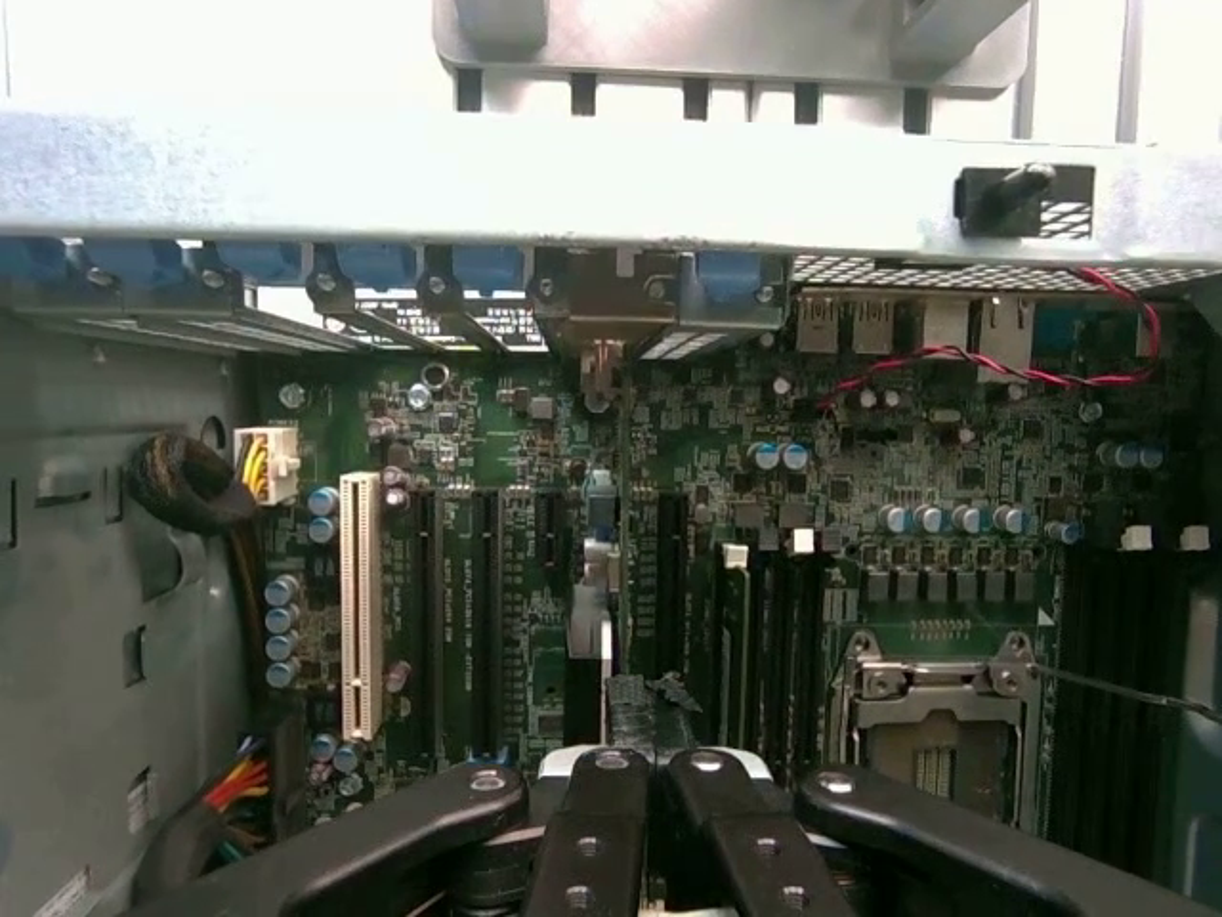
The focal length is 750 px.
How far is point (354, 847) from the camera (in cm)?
8.1
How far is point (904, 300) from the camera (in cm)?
23.3
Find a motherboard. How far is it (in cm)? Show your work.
Position in the image: (825, 568)
Endpoints: (263, 553), (1063, 564)
Size in pixels = √((1063 - 263)² + (564 - 553)²) = 800 px
True size ≈ 27.4 cm
Distance from the camera = focal length × true size / size in pixels = 750 × 27.4 / 800 = 25.7 cm
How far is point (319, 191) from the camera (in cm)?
9.6
